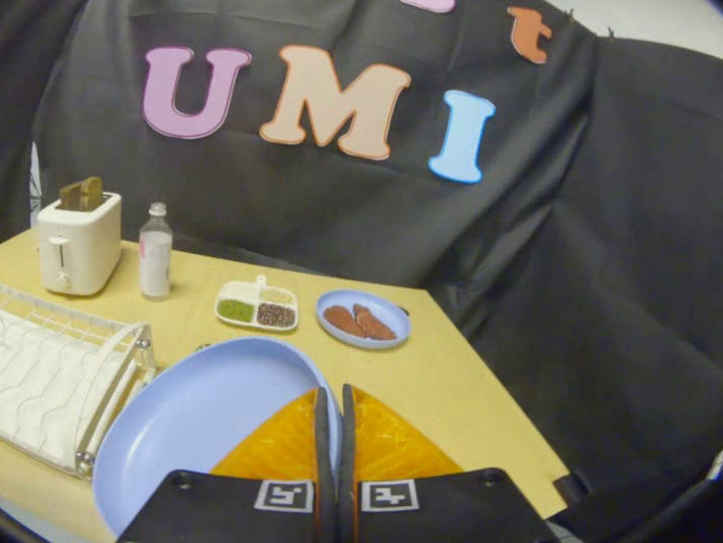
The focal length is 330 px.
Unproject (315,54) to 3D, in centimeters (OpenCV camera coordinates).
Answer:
(-10.6, -62.7, 66.9)

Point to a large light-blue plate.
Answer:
(191,420)

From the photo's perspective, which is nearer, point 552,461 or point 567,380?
point 552,461

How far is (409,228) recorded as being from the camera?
0.894 m

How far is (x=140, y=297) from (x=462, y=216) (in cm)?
81.2

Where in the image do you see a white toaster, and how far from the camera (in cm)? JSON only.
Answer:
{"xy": [80, 240], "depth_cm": 40.3}

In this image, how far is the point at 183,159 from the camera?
0.736 metres

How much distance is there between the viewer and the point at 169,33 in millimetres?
558

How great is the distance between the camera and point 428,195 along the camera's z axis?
0.879 metres

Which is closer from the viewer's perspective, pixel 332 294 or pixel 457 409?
pixel 457 409

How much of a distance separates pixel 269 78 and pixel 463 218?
671 mm

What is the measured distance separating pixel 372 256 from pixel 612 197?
29.11 inches

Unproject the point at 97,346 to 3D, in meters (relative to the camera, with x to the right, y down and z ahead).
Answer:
(-0.387, 0.134, 0.368)

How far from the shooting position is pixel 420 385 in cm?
51.4

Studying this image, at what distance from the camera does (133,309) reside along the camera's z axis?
1.597 feet

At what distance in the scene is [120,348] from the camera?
0.375m

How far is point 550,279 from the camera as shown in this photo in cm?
92.2

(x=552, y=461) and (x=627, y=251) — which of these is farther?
(x=627, y=251)

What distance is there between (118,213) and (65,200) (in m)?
0.138

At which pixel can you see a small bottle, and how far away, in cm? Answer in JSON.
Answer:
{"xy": [156, 251], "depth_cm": 48.4}

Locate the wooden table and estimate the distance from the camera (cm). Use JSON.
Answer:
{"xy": [467, 409], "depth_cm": 47.2}

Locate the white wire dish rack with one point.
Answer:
(17, 368)
